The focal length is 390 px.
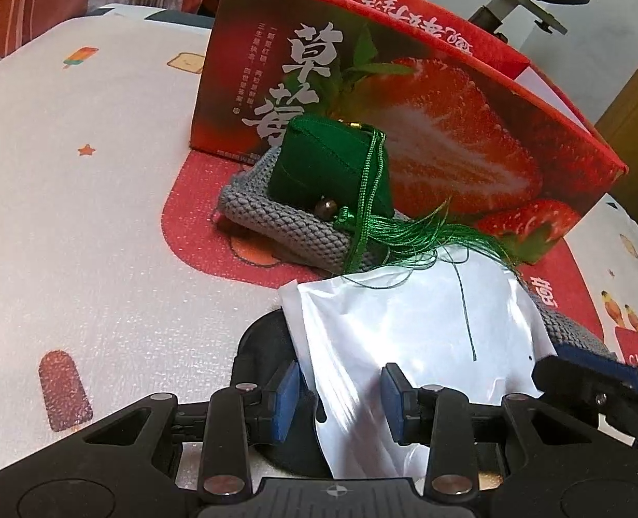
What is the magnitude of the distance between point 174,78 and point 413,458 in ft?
1.092

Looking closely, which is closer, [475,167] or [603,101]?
[475,167]

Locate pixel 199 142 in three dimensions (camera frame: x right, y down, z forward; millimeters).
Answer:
(-81, -78, 244)

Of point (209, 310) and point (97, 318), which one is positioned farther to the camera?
point (209, 310)

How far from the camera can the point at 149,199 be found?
0.686 feet

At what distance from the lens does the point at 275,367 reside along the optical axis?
15.0cm

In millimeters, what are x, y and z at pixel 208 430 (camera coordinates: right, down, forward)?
(-24, 36, 75)

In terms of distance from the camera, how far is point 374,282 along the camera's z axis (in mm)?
182

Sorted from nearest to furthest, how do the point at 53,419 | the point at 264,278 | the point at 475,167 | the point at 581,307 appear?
the point at 53,419
the point at 264,278
the point at 475,167
the point at 581,307

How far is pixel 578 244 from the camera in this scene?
1.240 feet

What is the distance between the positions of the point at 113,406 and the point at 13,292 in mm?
79

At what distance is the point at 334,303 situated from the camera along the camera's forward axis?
0.164m

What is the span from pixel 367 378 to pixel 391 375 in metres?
0.025

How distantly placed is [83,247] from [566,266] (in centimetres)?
40.4

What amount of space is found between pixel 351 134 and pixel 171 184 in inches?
4.42

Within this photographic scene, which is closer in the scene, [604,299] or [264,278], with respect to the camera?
[264,278]

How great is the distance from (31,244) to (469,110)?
0.258 metres

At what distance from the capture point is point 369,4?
0.341 m

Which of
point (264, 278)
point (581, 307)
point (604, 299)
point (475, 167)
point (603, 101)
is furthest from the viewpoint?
point (603, 101)

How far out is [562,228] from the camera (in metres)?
0.270

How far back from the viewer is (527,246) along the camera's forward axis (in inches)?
11.40

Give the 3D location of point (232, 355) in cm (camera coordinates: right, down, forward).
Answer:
(-4.0, 4.4, 17.1)

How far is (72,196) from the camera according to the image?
19.0cm
